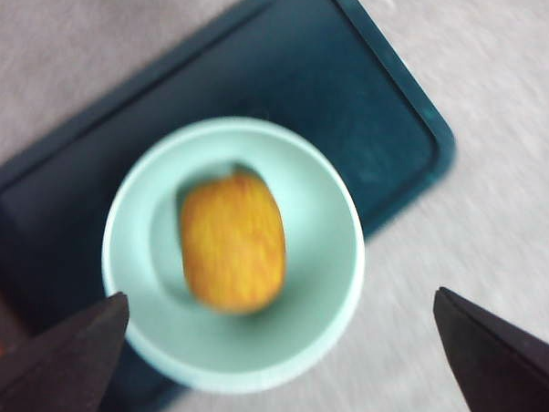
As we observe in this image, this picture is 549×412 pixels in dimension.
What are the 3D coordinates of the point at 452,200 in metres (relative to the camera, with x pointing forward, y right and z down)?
(0.271, 0.118, -0.004)

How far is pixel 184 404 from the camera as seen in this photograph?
247 mm

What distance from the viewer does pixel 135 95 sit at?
251mm

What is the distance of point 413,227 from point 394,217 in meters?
0.015

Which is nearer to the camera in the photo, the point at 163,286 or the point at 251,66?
the point at 163,286

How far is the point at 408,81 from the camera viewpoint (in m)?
0.266

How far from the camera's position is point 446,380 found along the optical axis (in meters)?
0.264

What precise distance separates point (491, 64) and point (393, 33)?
0.071 m

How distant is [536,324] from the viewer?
273 mm

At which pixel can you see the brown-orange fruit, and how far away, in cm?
(233,241), 20.8 cm

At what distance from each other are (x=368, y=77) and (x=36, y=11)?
8.20 inches

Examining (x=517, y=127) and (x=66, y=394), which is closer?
(x=66, y=394)

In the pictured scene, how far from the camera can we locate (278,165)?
0.230m

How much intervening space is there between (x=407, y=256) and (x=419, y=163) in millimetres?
61

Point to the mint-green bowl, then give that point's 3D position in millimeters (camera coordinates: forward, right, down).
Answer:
(342,284), at (213, 35, 41)

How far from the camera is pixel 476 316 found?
0.100 m

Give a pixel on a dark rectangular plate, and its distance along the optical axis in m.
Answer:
(349, 102), 0.265 m

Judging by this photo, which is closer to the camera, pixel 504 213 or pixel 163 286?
pixel 163 286

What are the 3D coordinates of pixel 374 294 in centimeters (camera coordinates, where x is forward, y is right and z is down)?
(26.3, 6.4, 5.7)

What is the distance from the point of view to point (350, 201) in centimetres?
21.2
